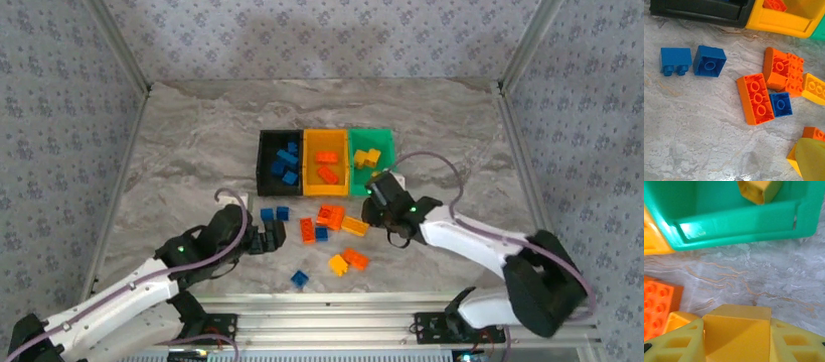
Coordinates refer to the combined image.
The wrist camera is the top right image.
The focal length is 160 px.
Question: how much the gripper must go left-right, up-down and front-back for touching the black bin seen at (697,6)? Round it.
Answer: left 0.02 m, up 0.07 m, forward 0.14 m

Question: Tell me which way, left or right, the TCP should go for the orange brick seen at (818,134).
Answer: right

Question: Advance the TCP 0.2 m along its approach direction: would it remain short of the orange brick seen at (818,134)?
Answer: no

